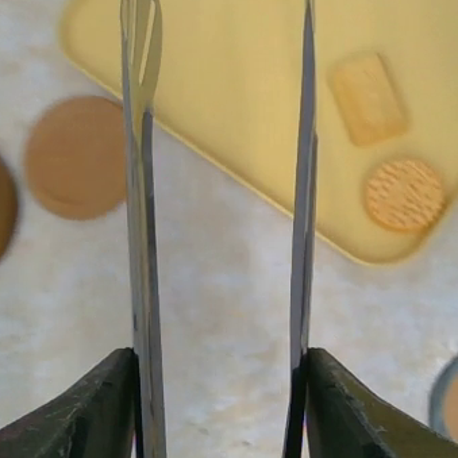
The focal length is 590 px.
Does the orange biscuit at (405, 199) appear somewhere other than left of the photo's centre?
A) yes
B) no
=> A
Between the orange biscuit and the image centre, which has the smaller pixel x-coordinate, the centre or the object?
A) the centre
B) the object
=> A
